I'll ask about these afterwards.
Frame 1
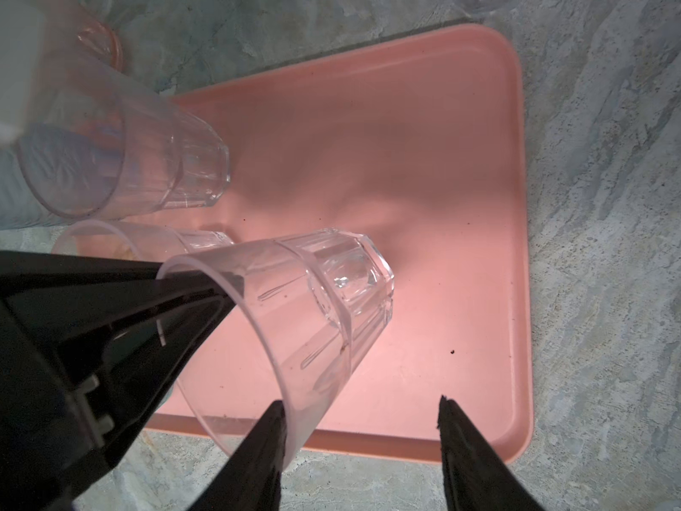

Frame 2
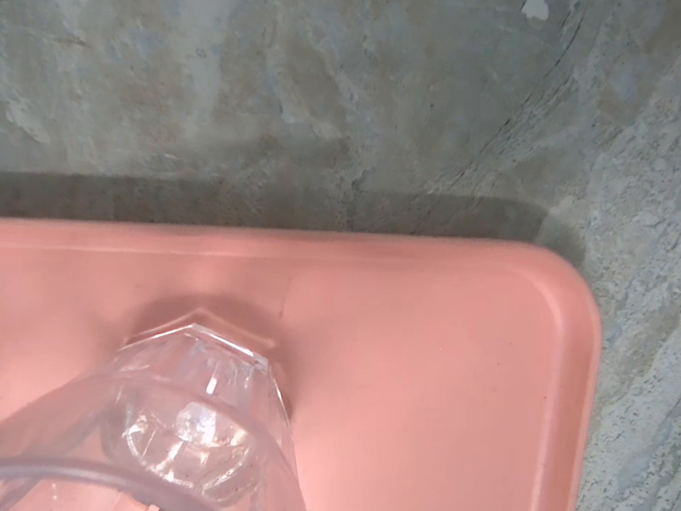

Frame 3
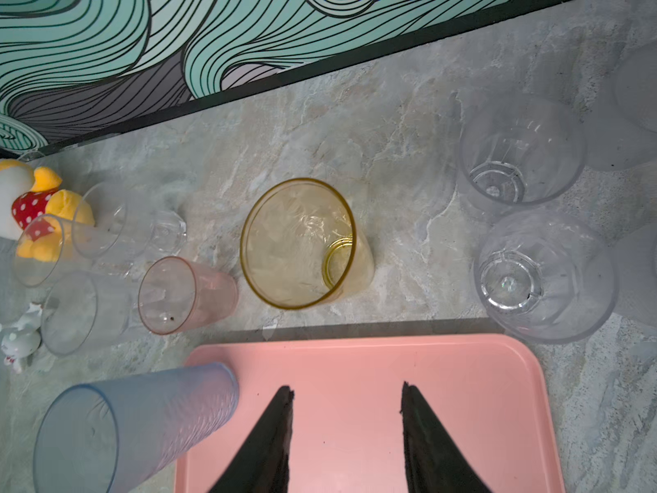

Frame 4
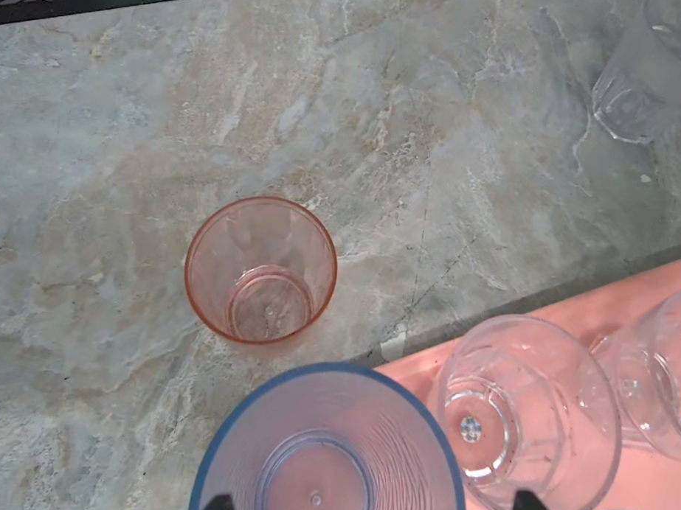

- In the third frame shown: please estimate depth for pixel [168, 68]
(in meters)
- around 0.419 meters
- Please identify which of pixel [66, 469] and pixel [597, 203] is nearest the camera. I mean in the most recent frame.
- pixel [66, 469]
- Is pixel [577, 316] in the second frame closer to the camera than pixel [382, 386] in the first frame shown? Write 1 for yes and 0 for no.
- 1
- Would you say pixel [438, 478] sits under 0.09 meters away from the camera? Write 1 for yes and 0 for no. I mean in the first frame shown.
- 0
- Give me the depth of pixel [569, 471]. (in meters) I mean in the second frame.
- around 0.168 meters
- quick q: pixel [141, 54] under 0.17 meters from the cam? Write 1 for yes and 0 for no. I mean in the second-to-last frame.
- 0
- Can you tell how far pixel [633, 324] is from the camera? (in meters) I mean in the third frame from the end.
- around 0.178 meters
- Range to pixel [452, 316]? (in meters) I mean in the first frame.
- around 0.195 meters
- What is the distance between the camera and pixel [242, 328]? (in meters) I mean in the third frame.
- around 0.345 meters
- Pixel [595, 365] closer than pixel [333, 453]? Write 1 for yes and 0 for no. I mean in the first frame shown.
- 1
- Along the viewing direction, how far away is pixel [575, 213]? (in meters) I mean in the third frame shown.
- around 0.253 meters
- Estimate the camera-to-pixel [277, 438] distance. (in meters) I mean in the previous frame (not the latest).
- around 0.075 meters
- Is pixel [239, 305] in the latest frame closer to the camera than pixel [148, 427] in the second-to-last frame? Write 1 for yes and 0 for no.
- 0
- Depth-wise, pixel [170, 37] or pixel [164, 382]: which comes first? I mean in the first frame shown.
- pixel [164, 382]
